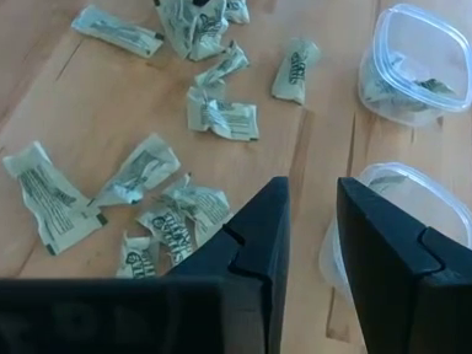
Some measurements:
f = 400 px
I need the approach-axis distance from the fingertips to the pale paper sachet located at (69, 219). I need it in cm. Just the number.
9.4
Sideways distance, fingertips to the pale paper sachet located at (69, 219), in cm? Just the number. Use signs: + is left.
13.0
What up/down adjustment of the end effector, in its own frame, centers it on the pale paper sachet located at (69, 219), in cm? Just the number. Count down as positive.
6.8
